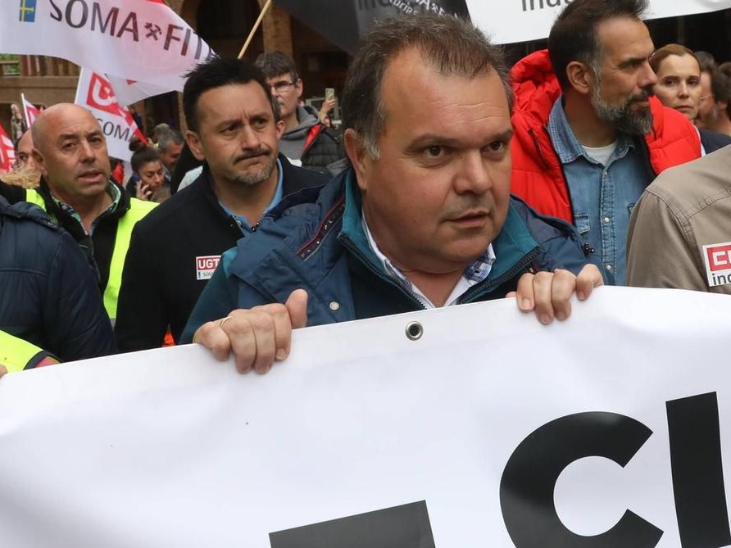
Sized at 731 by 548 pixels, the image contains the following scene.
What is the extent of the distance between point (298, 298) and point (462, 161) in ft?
1.45

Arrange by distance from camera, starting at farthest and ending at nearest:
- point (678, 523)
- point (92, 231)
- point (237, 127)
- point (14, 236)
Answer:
point (92, 231) > point (237, 127) > point (14, 236) > point (678, 523)

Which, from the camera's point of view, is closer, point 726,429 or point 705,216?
point 726,429

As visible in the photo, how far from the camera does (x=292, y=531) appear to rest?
1.63m

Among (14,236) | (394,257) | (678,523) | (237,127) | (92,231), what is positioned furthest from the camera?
(92,231)

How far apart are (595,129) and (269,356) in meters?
2.52

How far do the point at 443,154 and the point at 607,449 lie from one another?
0.60 metres

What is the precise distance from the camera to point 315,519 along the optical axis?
5.36 ft

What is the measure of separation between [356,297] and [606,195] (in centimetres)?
197

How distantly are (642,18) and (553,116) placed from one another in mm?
1028

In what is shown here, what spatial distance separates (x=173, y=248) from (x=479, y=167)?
74.7 inches

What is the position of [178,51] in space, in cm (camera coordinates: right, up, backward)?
(-107, 128, -622)

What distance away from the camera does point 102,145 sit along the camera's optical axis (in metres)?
4.72

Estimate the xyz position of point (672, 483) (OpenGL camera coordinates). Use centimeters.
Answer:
(49, -33, -171)

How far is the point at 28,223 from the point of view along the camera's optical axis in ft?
10.8

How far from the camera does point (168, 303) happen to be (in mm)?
3571

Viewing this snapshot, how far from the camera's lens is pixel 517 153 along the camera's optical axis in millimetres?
3924

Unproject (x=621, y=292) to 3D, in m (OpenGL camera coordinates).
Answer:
(0.42, -0.03, -1.75)

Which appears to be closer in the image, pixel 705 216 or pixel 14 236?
pixel 705 216

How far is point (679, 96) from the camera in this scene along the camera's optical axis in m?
5.03

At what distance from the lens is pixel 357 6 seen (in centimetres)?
524

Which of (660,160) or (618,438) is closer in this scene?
(618,438)

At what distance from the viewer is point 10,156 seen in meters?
10.6
